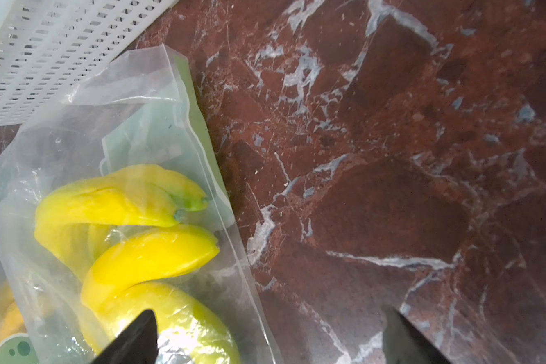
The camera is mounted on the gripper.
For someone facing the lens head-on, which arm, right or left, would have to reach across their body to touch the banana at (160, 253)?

left

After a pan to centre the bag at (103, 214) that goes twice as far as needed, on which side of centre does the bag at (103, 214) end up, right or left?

right

